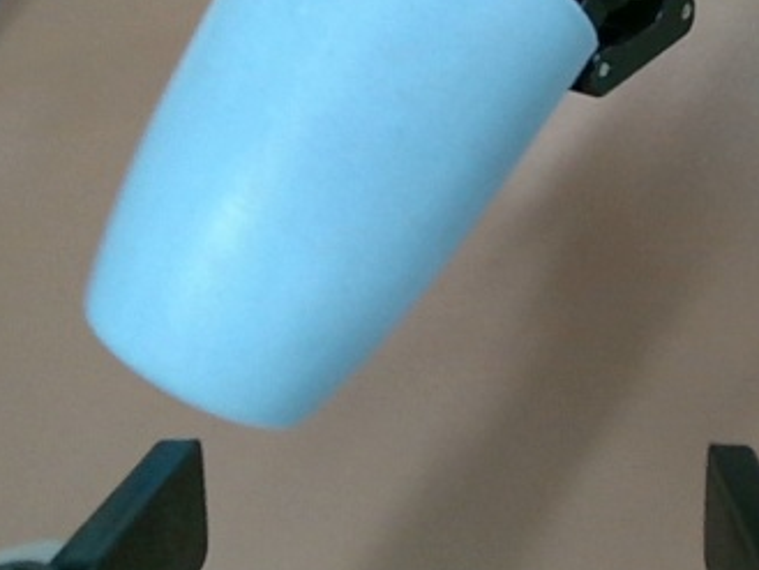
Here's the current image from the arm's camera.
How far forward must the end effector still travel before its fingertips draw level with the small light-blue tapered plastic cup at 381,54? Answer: The small light-blue tapered plastic cup at 381,54 is 0.4 inches ahead.
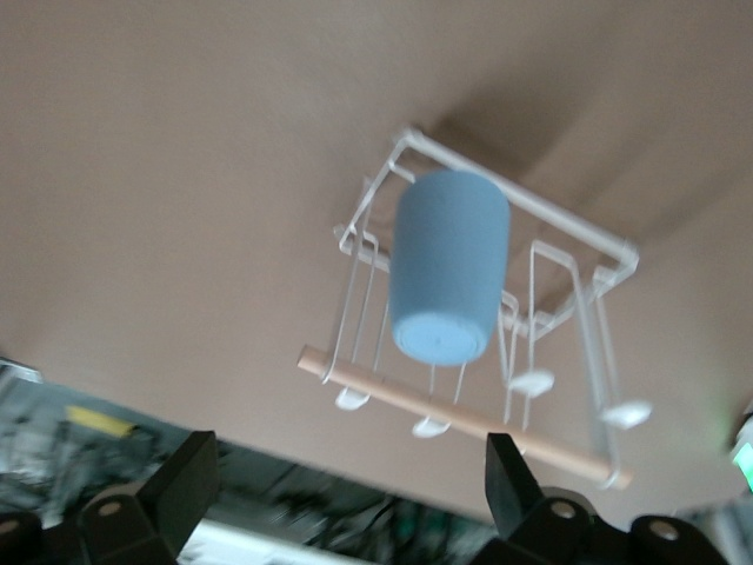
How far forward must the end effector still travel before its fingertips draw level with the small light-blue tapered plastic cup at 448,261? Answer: The small light-blue tapered plastic cup at 448,261 is 3.3 inches ahead.
